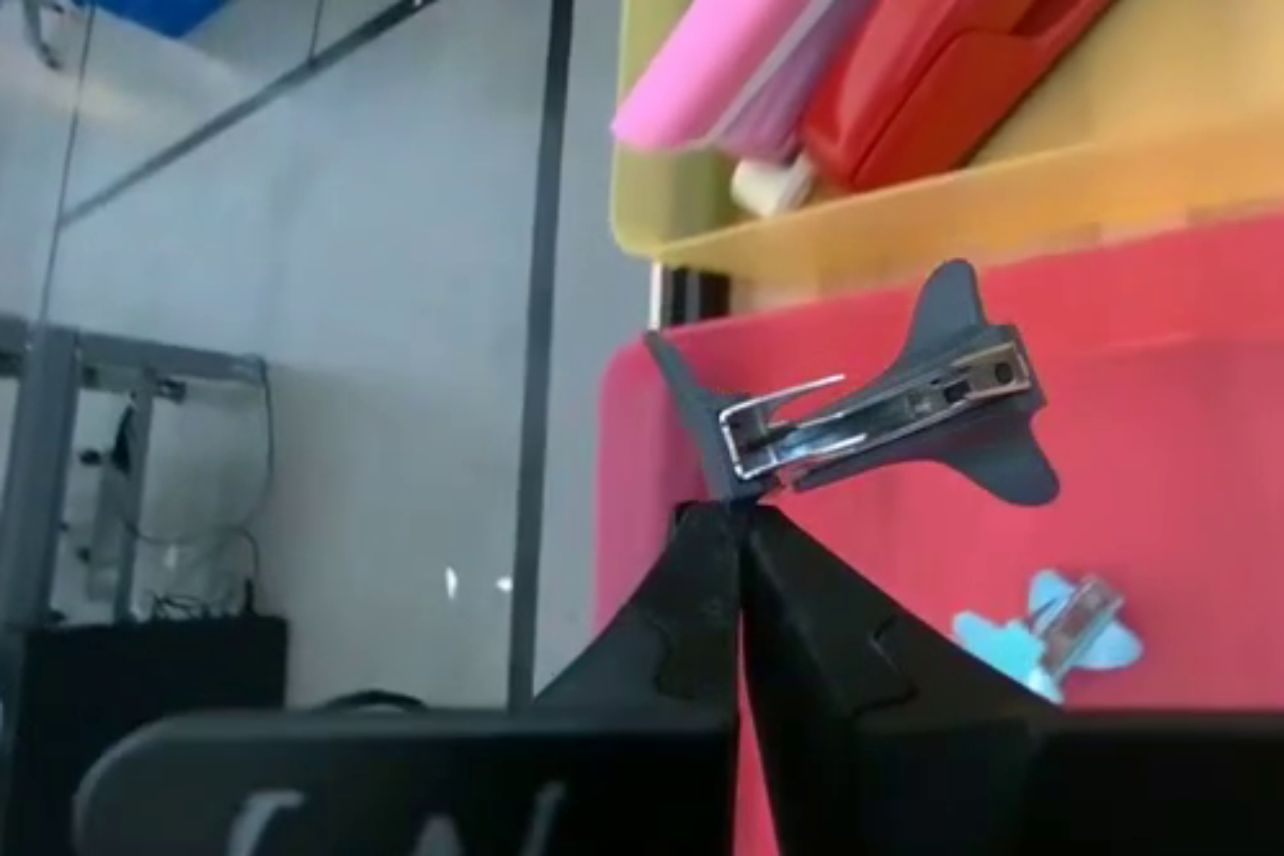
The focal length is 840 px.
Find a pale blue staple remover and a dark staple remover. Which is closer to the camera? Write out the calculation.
Pale blue staple remover: pixel (1045, 632), depth ~ 21.6 cm
Dark staple remover: pixel (877, 416), depth ~ 11.6 cm
Depths: 11.6 < 21.6
Closer: dark staple remover
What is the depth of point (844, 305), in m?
0.22
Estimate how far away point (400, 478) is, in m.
1.96
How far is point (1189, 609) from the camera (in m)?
0.22
